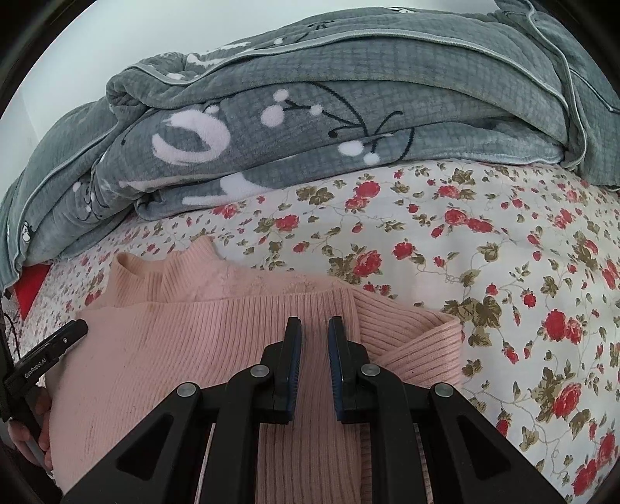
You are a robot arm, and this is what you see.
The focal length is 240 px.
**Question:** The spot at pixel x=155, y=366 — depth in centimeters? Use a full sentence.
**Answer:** From the lens, the spot at pixel x=155, y=366 is about 11.7 centimeters away.

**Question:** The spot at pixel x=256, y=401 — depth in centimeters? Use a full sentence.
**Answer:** From the lens, the spot at pixel x=256, y=401 is about 6.6 centimeters away.

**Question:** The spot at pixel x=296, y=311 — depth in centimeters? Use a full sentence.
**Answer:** From the lens, the spot at pixel x=296, y=311 is about 12.4 centimeters away.

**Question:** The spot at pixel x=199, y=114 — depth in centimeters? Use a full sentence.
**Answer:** From the lens, the spot at pixel x=199, y=114 is about 18.6 centimeters away.

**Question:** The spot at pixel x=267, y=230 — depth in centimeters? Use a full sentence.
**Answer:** From the lens, the spot at pixel x=267, y=230 is about 19.6 centimeters away.

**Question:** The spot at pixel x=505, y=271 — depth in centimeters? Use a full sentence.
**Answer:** From the lens, the spot at pixel x=505, y=271 is about 11.1 centimeters away.

